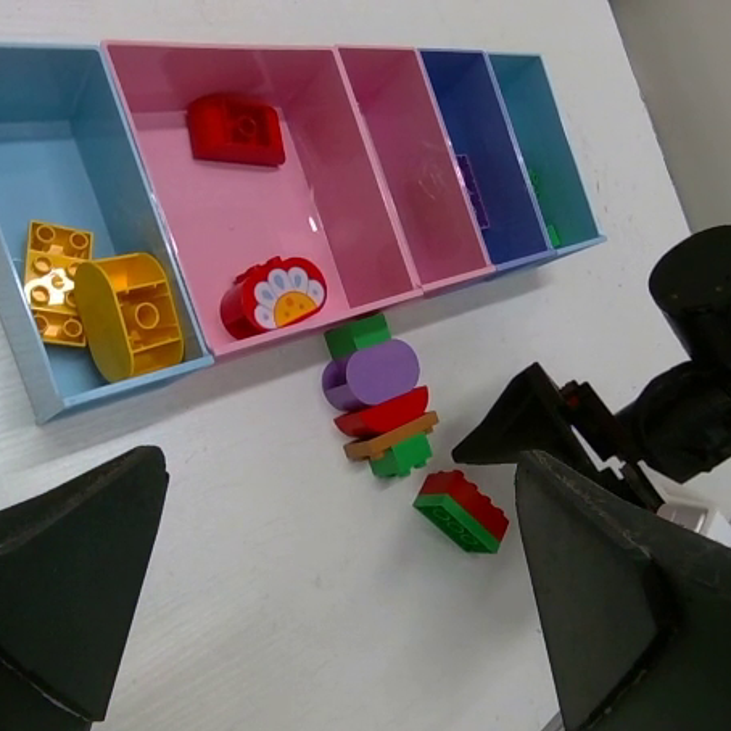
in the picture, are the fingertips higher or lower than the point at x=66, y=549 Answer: Higher.
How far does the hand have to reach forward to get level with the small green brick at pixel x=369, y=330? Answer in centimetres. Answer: 22.3 cm.
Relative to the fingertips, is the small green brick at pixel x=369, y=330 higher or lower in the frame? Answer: Higher.
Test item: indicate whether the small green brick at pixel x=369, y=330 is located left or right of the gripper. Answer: Right.
